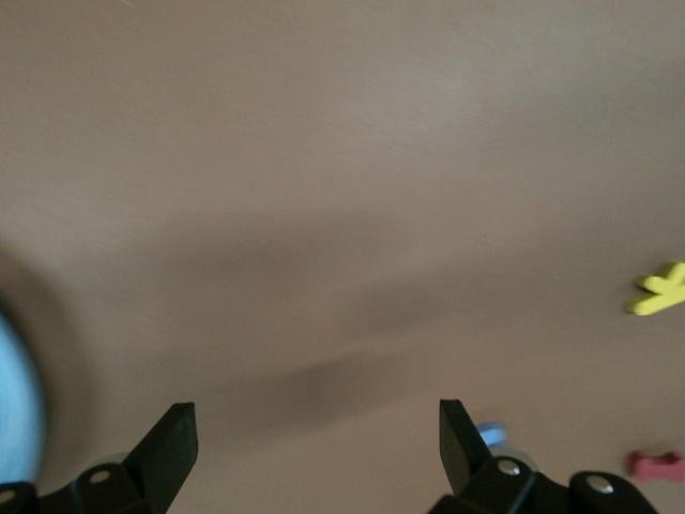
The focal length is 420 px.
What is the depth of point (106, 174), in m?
0.22
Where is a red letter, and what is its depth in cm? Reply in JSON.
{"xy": [655, 464], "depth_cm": 25.5}
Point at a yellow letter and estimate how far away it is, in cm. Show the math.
Position in the image: (660, 290)
Edge pixels: (651, 275), (666, 309)
Span in pixels = √((666 − 651)² + (309 − 275)²) = 37 px
Real span ≈ 2.2 cm
Distance = focal length × real span ÷ span in pixels = 420 × 2.2 ÷ 37 = 25.0 cm
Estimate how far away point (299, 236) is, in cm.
22.6
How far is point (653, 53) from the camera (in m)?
0.22
